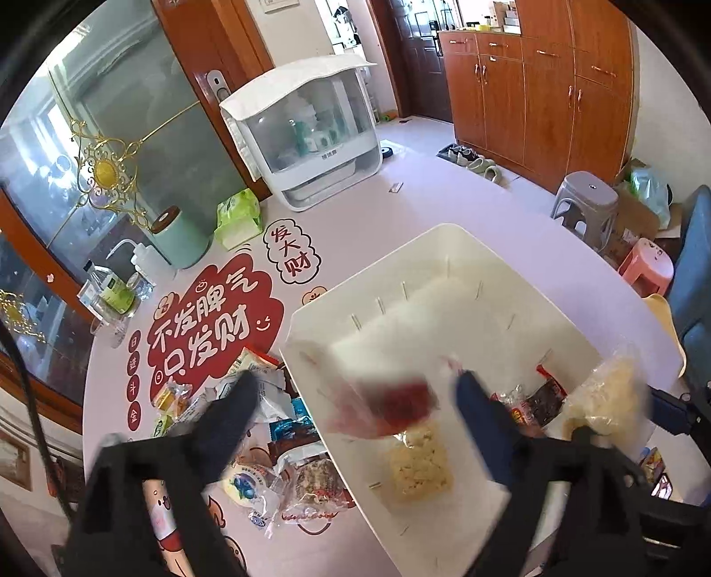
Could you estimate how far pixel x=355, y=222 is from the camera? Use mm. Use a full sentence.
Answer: Looking through the camera, pixel x=355, y=222 is about 490 mm away.
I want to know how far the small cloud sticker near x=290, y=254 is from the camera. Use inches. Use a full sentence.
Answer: Looking through the camera, the small cloud sticker near x=290, y=254 is about 19.1 in away.
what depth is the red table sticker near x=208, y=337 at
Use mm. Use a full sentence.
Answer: The red table sticker near x=208, y=337 is at a depth of 427 mm.
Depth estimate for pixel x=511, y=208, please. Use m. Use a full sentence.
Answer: Pixel x=511, y=208 sits 0.408 m from the camera.
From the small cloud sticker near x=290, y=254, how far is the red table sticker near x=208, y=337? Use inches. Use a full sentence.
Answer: The vector from the small cloud sticker near x=290, y=254 to the red table sticker near x=208, y=337 has a length of 8.3 in.
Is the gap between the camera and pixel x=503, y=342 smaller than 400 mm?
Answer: Yes
